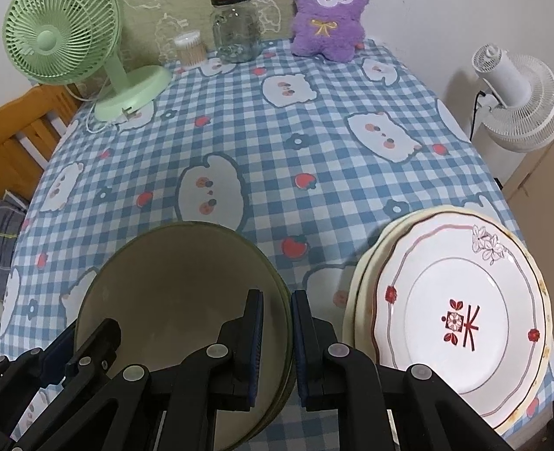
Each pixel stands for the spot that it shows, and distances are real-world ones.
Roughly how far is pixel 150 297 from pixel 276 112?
0.29 meters

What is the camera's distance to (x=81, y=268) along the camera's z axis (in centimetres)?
25.0

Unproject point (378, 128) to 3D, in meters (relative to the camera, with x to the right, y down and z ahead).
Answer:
(0.133, -0.128, 0.320)

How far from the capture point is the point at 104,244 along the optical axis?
263 millimetres

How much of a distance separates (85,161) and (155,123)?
0.437ft

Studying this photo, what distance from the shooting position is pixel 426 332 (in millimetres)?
168

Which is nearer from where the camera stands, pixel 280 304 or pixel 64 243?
pixel 280 304

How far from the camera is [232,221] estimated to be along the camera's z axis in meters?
0.27

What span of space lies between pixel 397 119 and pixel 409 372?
1.161 ft

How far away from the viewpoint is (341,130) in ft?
1.06

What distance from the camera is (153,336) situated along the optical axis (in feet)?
0.50

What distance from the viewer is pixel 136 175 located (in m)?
0.31

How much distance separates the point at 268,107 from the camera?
0.36 m

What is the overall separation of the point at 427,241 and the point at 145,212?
284 mm

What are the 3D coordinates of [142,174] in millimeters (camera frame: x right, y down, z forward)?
(-172, -66, 312)

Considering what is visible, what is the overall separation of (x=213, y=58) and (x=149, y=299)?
1.635ft

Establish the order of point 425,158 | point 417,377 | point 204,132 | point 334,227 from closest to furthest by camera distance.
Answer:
point 417,377 → point 334,227 → point 425,158 → point 204,132

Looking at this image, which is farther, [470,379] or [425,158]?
[425,158]

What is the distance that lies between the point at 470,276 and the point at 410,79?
0.35 metres

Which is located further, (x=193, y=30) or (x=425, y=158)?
(x=193, y=30)

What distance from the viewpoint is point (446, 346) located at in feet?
0.53

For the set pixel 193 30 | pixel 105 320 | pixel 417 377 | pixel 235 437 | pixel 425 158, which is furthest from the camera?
pixel 193 30

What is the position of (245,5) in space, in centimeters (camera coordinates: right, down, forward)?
(-5.3, -38.1, 34.9)
